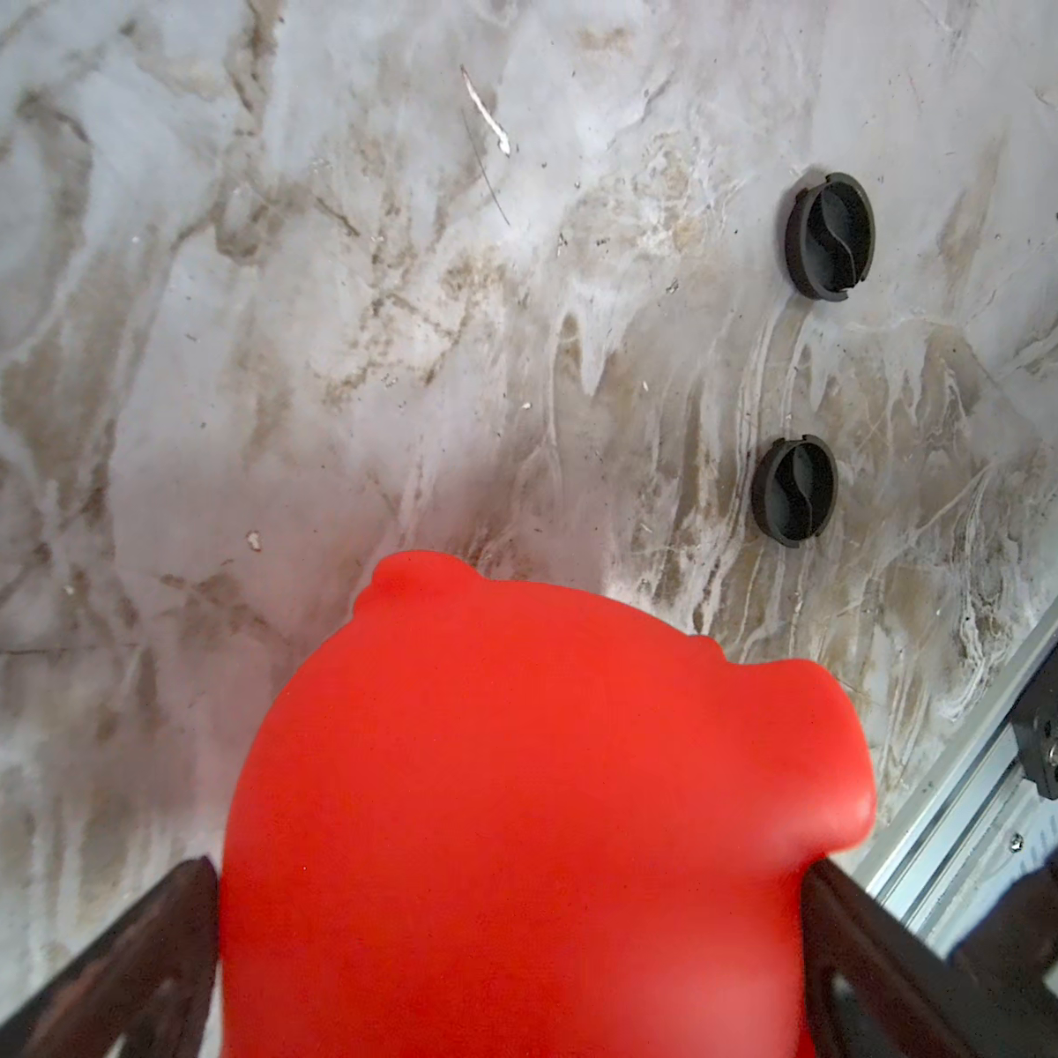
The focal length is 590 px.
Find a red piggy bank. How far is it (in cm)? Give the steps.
Position in the image: (539, 806)
Endpoints: (233, 805), (874, 805)
Size in the image = 874 − 233 = 641 px
True size ≈ 9.1 cm
Distance = focal length × true size ÷ size in the image = 590 × 9.1 ÷ 641 = 8.4 cm
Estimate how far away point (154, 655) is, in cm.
13.1
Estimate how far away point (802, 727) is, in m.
0.09
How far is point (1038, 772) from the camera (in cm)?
31.4
